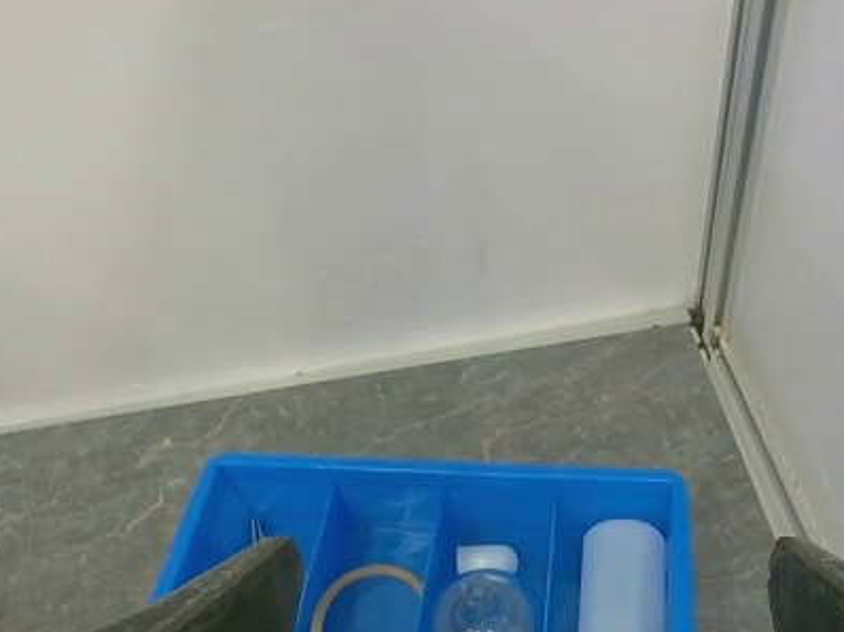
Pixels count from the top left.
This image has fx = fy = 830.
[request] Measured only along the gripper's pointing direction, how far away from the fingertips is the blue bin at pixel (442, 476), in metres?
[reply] Approx. 0.280 m.
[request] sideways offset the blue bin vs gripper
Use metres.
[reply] Left by 0.068 m.
